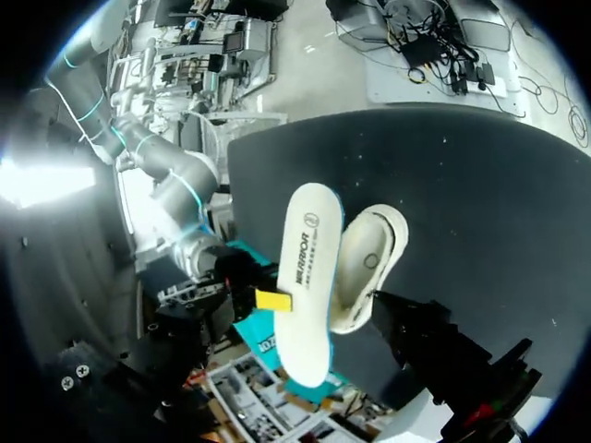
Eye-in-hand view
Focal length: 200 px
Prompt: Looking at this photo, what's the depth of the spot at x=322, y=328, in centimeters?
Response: approximately 16.7 centimeters

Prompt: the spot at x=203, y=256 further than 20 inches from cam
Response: no

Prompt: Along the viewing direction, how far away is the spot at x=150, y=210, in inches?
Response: approximately 11.3 inches

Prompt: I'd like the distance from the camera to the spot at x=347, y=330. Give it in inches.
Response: approximately 12.7 inches

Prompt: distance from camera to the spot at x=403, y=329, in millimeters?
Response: approximately 66 millimeters

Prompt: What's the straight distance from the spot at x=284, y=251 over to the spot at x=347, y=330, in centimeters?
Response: approximately 23.6 centimeters

